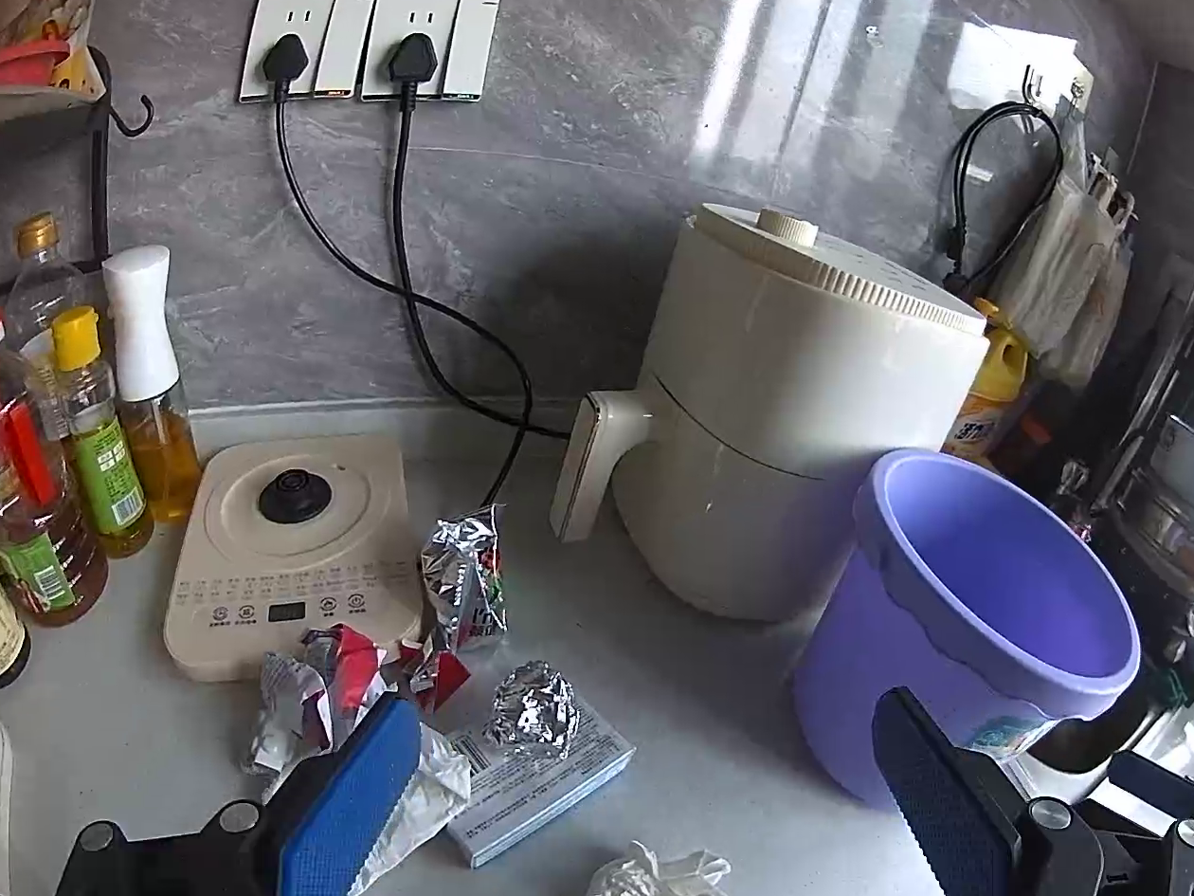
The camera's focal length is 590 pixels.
### Moving the purple bucket at 888,646 which way, right or left, would make it more off-centre in the picture?
right

### Turning the picture 90 degrees anticlockwise into portrait, which half would hold the purple bucket at 888,646, the bottom or top?
top

